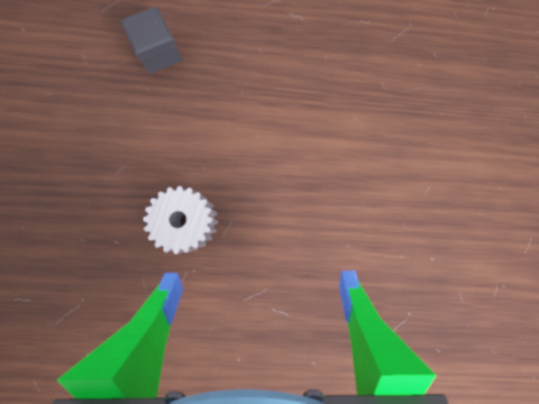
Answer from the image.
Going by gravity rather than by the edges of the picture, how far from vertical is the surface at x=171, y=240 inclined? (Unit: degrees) 90°
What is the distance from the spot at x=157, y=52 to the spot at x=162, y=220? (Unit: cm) 11cm
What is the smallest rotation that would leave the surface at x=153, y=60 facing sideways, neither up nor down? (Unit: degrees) 0°
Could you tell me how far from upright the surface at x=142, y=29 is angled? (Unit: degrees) 90°
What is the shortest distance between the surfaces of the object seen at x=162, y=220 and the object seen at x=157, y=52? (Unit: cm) 8cm
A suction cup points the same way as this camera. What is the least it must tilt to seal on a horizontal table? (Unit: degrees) 7°
